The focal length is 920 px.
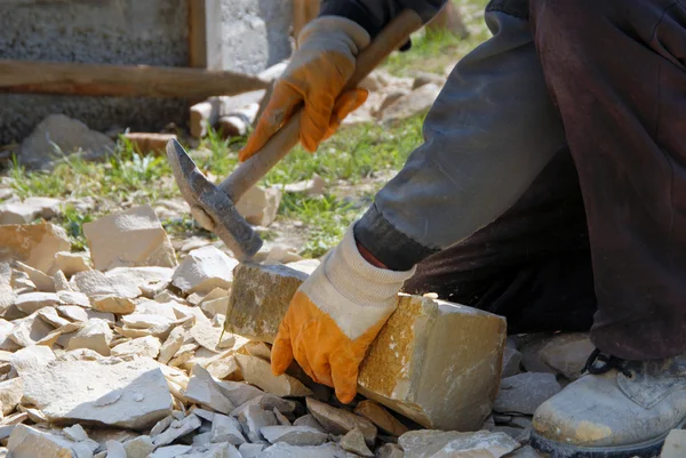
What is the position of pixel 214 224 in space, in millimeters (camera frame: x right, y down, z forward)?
(-359, -13, 2574)

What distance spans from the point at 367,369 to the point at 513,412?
41 cm

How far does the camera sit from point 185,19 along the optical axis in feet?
18.6

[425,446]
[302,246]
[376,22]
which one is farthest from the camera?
[302,246]

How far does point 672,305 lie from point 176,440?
1149 mm

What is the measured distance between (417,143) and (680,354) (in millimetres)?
3182

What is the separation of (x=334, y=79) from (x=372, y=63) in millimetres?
162

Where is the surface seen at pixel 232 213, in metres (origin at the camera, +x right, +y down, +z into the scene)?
(-0.31, -0.04, 2.55)

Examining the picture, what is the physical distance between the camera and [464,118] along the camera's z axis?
2.07 metres

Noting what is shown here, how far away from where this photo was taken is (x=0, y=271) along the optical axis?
3084mm

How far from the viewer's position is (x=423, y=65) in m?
7.74

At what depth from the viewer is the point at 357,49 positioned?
9.36ft

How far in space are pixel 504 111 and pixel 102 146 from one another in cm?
350

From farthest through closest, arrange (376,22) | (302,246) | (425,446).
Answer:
(302,246) → (376,22) → (425,446)

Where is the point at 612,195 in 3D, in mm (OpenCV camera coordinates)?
(580, -71, 1984)

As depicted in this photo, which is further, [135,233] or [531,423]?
[135,233]

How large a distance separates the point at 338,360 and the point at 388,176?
2.64 m

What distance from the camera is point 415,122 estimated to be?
5.60 m

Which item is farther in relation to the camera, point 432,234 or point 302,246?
point 302,246

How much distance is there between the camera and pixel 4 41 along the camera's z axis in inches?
198

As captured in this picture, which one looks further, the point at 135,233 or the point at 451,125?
the point at 135,233

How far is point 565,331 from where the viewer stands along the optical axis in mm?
2641

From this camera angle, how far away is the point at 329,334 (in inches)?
83.5
